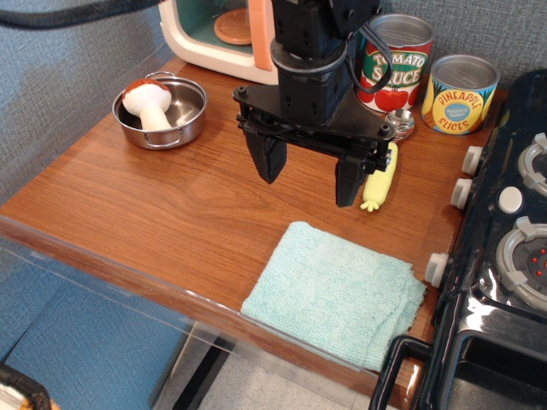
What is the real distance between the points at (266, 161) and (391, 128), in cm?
8.9
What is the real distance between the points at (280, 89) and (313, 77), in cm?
2.5
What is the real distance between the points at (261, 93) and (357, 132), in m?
0.068
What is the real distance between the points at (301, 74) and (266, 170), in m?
0.099
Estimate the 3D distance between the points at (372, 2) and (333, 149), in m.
0.089
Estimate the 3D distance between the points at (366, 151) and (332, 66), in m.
0.059
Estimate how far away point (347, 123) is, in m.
0.296
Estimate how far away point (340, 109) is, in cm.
30.4
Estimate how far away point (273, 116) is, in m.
0.332
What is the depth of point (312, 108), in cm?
28.9
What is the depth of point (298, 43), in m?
0.259
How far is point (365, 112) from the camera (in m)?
0.301
